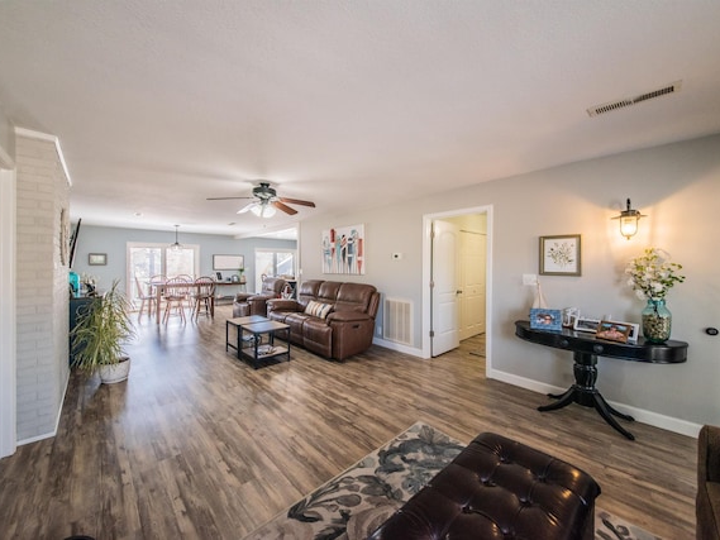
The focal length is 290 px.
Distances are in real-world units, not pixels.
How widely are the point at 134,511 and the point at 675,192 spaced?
4.42m

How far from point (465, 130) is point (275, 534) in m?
2.81

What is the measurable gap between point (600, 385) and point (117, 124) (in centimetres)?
468

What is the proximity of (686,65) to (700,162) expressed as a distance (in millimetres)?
1327

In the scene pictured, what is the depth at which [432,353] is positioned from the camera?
432cm

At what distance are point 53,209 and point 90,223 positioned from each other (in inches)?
257

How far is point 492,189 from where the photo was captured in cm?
355

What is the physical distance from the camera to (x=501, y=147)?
2.57 metres

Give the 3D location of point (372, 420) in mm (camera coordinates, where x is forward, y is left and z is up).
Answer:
(2547, -99, -1319)

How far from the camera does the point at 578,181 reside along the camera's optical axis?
2955 millimetres

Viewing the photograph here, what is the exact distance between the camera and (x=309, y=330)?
14.3 feet

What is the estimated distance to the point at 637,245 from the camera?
8.78 feet

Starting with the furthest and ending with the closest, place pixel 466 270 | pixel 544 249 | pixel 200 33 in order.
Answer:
pixel 466 270
pixel 544 249
pixel 200 33

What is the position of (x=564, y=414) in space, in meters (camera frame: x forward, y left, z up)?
(2.75, -1.87, -1.33)

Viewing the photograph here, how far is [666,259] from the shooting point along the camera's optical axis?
2545 millimetres

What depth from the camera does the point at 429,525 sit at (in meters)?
1.06

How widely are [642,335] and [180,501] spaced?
3622 millimetres

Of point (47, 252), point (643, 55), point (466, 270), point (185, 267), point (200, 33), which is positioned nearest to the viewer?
point (200, 33)

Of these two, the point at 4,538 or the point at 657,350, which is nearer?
the point at 4,538

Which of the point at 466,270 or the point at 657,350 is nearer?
the point at 657,350

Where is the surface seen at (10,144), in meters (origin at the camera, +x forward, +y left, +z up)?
(1.97, 2.51, 0.89)

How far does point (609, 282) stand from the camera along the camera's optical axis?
9.21 feet

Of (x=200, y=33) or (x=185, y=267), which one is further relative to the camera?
(x=185, y=267)
